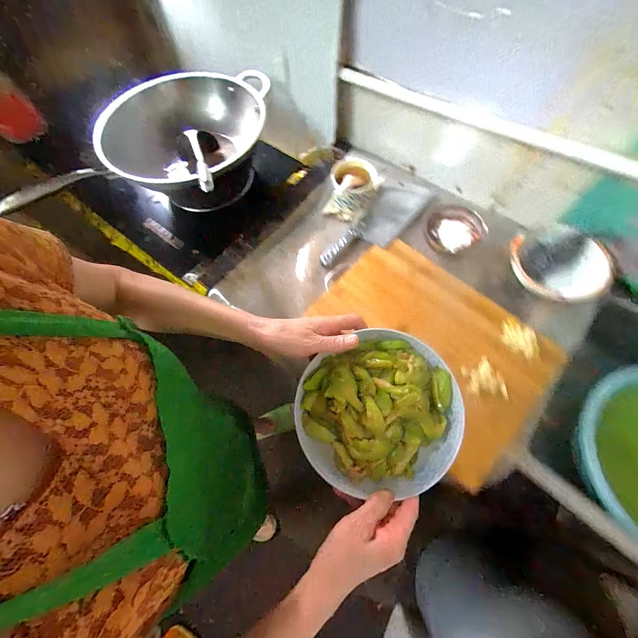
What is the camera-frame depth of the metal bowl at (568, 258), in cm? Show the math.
Edge pixels: (511, 263), (613, 263)
Physical size across the view: about 18.2 cm
Size in pixels = 613 - 511 = 102 px
Focal length: about 280 px
Distance from the camera = focal length * physical size / size in pixels = 280 * 18.2 / 102 = 50.0 cm
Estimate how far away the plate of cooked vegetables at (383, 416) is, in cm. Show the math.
Edge pixels: (293, 414), (464, 414)
Physical size across the view: about 20.0 cm
Size in pixels = 464 - 293 = 171 px
Distance from the camera = focal length * physical size / size in pixels = 280 * 20.0 / 171 = 32.7 cm
